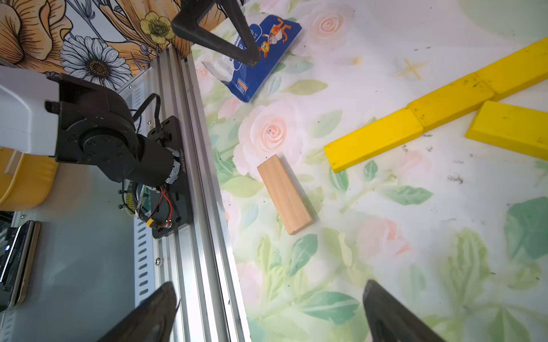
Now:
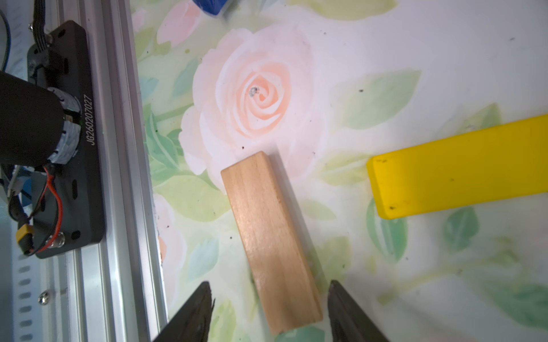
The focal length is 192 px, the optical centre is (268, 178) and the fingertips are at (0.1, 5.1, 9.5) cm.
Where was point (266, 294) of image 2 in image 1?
[285, 216]
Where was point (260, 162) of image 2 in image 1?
[275, 159]
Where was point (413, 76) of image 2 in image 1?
[339, 112]
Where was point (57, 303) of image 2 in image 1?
[165, 265]
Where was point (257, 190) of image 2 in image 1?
[275, 172]
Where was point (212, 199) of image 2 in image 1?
[252, 185]
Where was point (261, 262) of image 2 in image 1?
[280, 202]
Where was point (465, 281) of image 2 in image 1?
[376, 192]
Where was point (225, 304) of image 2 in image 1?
[264, 236]
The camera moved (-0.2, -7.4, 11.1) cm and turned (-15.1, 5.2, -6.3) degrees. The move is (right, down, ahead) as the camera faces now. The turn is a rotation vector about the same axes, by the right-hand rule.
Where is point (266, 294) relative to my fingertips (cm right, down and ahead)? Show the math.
In image 1: (285, 216)
Lens distortion: small
With the camera's turn undone = (285, 216) rotated by (15.1, -5.2, 6.3) degrees = (266, 166)
Shift in y = 166 - 294 = -128 px
Pixels from centre = 166 - 178 = -12 px
Depth = (focal length * move down - pixels from centre * move ahead) / shift = (192 * (-7.4) - (-12) * 11.1) / (-128) = (-1420.8 - (-133.2)) / (-128) = -1287.6 / (-128) = 10.1 cm
Right of the camera ≈ -0.1 cm
Down from the camera ≈ 5.7 cm
From the fingertips = (right, down, depth) - fingertips = (-0.1, 5.7, 10.1) - (0.1, 5.1, 9.5) = (-0.2, 0.6, 0.6) cm
If I closed now, would that point be between the fingertips? yes
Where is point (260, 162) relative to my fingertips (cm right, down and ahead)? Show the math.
In image 1: (275, 159)
Lens distortion: small
With the camera's turn undone = (275, 159) rotated by (15.1, -5.2, 6.3) degrees = (262, 105)
Shift in y = 105 - 162 = -57 px
Pixels from centre = 105 - 178 = -73 px
Depth = (focal length * move down - pixels from centre * move ahead) / shift = (192 * (-7.4) - (-73) * 11.1) / (-57) = (-1420.8 - (-810.3)) / (-57) = -610.5 / (-57) = 10.7 cm
Right of the camera = (x - centre x) * depth / focal length = (260 - 268) * 10.7 / 192 = -0.4 cm
Down from the camera = (y - centre y) * depth / focal length = (162 - 178) * 10.7 / 192 = -0.9 cm
From the fingertips = (right, down, depth) - fingertips = (-0.4, -0.9, 10.7) - (0.1, 5.1, 9.5) = (-0.5, -6.0, 1.2) cm
If I closed now, would that point be between the fingertips? no
